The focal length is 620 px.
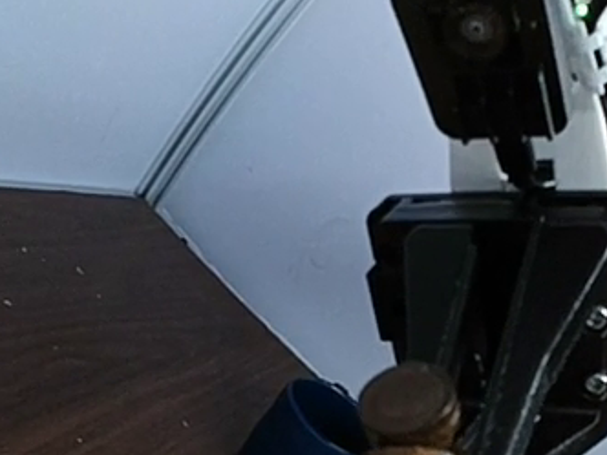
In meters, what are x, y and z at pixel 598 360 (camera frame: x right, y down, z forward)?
(0.076, 0.034, 0.144)

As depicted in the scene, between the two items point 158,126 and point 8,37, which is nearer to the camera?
point 8,37

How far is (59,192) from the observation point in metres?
0.66

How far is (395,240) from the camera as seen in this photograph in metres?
0.18

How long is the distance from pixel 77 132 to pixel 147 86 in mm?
101

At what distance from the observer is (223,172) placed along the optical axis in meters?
0.83

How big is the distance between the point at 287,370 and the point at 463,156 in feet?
1.70

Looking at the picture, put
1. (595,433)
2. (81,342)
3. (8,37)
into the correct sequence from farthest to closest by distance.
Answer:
(8,37), (81,342), (595,433)

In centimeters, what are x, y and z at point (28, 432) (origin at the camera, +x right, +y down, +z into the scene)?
(-18.3, 12.6, 36.0)

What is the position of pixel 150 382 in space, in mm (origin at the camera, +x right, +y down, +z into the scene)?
(-129, 126, 492)

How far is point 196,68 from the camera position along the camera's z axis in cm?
77.2

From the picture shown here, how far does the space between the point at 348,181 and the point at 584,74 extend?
1.993ft

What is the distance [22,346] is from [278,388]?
11.02 inches

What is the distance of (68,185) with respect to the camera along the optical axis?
0.71 m

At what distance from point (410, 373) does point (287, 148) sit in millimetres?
705

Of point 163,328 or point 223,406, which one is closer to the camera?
point 223,406

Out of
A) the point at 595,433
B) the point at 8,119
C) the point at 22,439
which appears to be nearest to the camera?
the point at 595,433

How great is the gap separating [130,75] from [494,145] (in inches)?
23.73

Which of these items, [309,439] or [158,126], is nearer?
[309,439]

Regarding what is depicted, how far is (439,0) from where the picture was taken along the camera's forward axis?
12.7 cm

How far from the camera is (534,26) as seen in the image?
12.3 centimetres

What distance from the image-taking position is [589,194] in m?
0.16

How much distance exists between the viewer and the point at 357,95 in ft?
2.48
